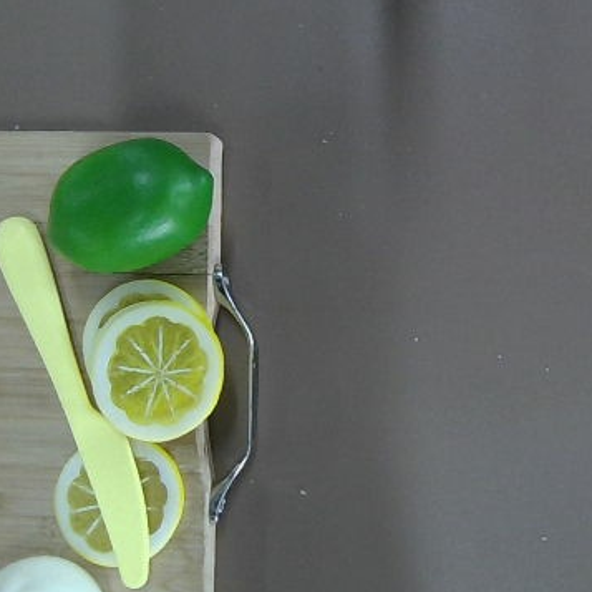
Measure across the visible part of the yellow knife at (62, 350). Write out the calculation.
Real size ≈ 16.9 cm
Edge pixels: (10, 217), (148, 571)
Size in pixels = √((148 - 10)² + (571 - 217)²) = 380 px
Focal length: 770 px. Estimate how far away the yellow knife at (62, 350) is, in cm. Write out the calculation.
Depth = focal length × real size / size in pixels = 770 × 16.9 / 380 = 34.2 cm
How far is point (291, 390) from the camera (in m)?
0.358
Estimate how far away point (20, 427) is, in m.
0.349
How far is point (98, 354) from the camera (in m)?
0.332
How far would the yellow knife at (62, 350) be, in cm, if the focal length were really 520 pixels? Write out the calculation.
Depth = focal length × real size / size in pixels = 520 × 16.9 / 380 = 23.1 cm
